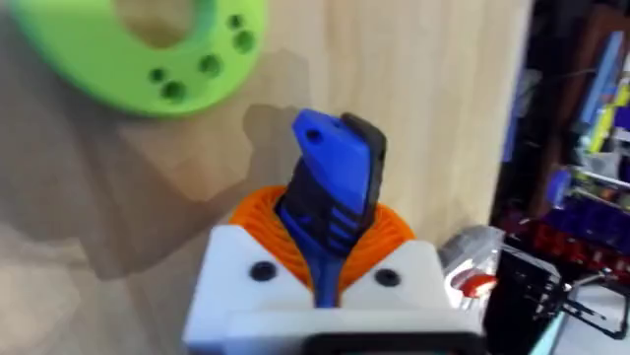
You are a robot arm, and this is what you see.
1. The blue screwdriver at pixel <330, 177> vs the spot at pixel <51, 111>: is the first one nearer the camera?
nope
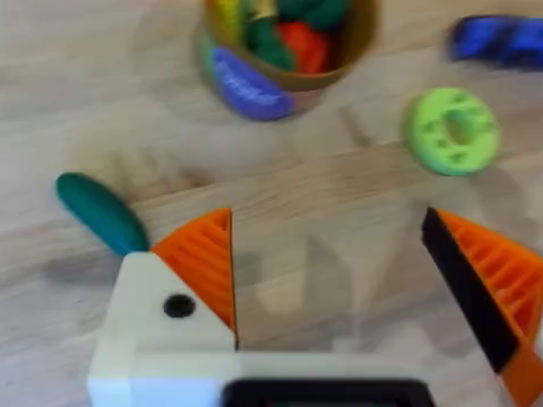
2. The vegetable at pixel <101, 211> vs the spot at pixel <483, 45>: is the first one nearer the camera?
yep
